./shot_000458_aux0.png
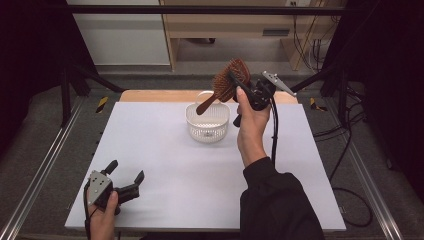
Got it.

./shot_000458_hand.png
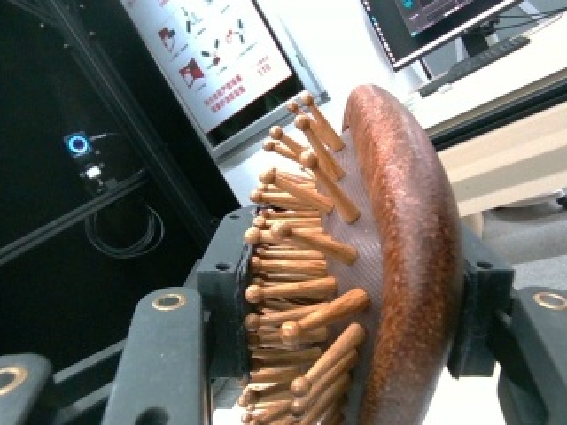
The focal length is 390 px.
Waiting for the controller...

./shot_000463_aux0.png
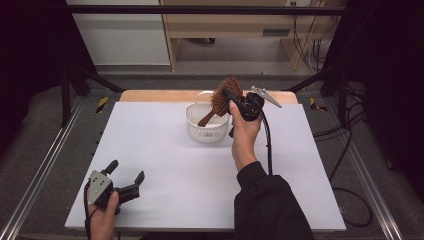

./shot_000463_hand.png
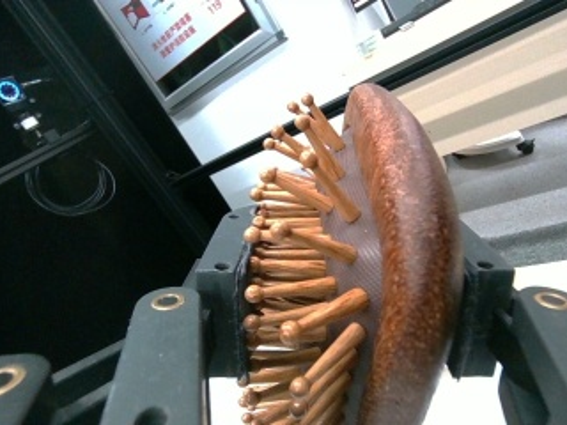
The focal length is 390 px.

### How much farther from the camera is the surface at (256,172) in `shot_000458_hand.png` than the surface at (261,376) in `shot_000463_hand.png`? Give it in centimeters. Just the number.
153.9

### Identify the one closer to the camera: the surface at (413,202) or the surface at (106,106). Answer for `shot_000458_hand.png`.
surface at (413,202)

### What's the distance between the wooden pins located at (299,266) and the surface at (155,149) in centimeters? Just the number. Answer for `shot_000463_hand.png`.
142.7

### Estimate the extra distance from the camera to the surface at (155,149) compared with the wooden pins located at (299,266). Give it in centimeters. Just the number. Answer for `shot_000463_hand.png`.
132.6

